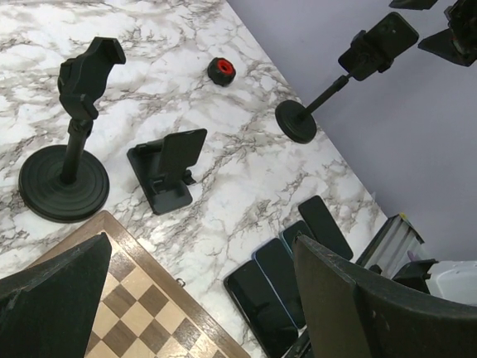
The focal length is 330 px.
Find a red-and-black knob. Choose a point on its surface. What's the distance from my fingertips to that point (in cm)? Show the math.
Where the fingertips would meet: at (200, 243), depth ≈ 14.9 cm
Red-and-black knob: at (222, 72), depth ≈ 65.4 cm
Ahead = object depth − fingertip depth = 65.4 − 14.9 = 50.5 cm
Right of the fingertips ≈ 2.3 cm
Down from the fingertips ≈ -28.2 cm
Total distance = √(ahead² + right² + down²) = √(50.5² + 2.3² + (-28.2)²) = 57.9 cm
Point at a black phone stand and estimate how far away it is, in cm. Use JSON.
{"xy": [161, 162], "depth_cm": 43.4}
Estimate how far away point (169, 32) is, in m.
0.670
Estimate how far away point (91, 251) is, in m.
0.128
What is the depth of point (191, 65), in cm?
66.2
